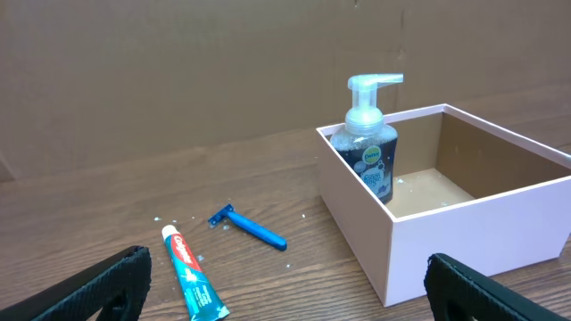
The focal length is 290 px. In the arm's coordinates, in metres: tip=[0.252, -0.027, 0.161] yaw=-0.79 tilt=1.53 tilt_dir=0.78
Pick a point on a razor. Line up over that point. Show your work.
Razor: at (250, 226)
Going straight down, the gripper lands: below the picture
Gap right in the picture ≈ -0.060 m
Gap up in the picture ≈ 0.204 m
Picture right, in the arm's axes = (cos(yaw), sin(yaw)) = (cos(-0.79), sin(-0.79)) = (0.704, -0.710)
Picture up, in the arm's axes = (-sin(yaw), cos(yaw)) = (0.710, 0.704)
Move = gap right × picture right + gap up × picture up = -0.060 × (0.704, -0.710) + 0.204 × (0.710, 0.704) = (0.103, 0.186) m
New position = tip + move = (0.252, -0.027) + (0.103, 0.186) = (0.355, 0.159) m
Distance to move = √(0.103² + 0.186²) = 0.213 m
Lined up before moving (within 0.02 m)? 0.213 ≥ 0.02, so no
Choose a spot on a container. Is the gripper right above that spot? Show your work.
Container: at (472, 222)
Going straight down, the gripper lands: below the picture
Gap right in the picture ≈ 0.139 m
Gap up in the picture ≈ 0.107 m
Picture right, in the arm's axes = (cos(yaw), sin(yaw)) = (cos(-0.79), sin(-0.79)) = (0.704, -0.710)
Picture up, in the arm's axes = (-sin(yaw), cos(yaw)) = (0.710, 0.704)
Move = gap right × picture right + gap up × picture up = 0.139 × (0.704, -0.710) + 0.107 × (0.710, 0.704) = (0.174, -0.023) m
New position = tip + move = (0.252, -0.027) + (0.174, -0.023) = (0.426, -0.050) m
Distance to move = √(0.174² + (-0.023)²) = 0.176 m
Lined up (within 0.02 m)? 0.176 ≥ 0.02, so no
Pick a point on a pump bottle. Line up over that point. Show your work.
Pump bottle: at (368, 142)
Going straight down, the gripper lands: below the picture
Gap right in the picture ≈ 0.085 m
Gap up in the picture ≈ 0.231 m
Picture right, in the arm's axes = (cos(yaw), sin(yaw)) = (cos(-0.79), sin(-0.79)) = (0.704, -0.710)
Picture up, in the arm's axes = (-sin(yaw), cos(yaw)) = (0.710, 0.704)
Move = gap right × picture right + gap up × picture up = 0.085 × (0.704, -0.710) + 0.231 × (0.710, 0.704) = (0.224, 0.102) m
New position = tip + move = (0.252, -0.027) + (0.224, 0.102) = (0.476, 0.075) m
Distance to move = √(0.224² + 0.102²) = 0.246 m
Lined up before moving (within 0.02 m)? 0.246 ≥ 0.02, so no
